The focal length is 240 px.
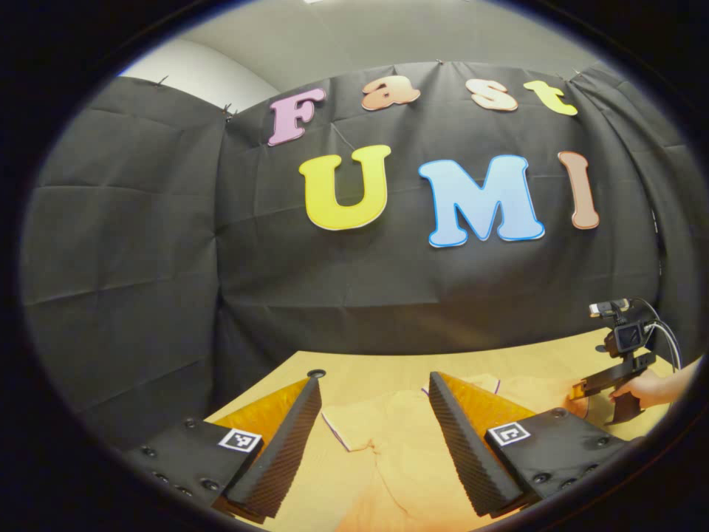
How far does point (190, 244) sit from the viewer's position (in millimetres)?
1071

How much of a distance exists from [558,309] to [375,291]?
2.429ft

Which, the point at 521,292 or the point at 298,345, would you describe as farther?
the point at 298,345

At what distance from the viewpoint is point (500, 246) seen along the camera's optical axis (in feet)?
2.383

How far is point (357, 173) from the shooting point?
96.7 centimetres

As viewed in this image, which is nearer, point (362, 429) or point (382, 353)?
point (362, 429)

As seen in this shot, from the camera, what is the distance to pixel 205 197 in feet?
3.950

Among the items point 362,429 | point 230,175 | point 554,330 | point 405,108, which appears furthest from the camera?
point 230,175

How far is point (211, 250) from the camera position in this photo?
47.59 inches

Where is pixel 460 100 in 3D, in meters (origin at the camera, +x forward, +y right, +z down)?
(0.810, 0.508, -0.945)

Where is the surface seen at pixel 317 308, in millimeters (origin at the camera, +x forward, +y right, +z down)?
(954, -156, 199)

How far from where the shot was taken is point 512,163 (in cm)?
72.3

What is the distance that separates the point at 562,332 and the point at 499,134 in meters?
0.997

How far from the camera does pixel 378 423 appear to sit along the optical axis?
43.2 cm

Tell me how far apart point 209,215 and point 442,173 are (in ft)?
4.281

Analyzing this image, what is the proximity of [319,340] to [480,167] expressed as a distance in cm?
106.5

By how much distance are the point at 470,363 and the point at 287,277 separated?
0.826m

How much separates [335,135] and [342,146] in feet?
0.343

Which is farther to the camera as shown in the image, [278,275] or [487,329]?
[278,275]

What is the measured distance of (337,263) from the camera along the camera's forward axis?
0.942 m

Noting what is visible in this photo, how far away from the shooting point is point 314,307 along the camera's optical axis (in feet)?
3.146

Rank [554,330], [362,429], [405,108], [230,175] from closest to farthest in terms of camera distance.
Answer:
[362,429] < [554,330] < [405,108] < [230,175]

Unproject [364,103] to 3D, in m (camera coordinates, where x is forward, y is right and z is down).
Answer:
(1.015, 0.037, -1.025)
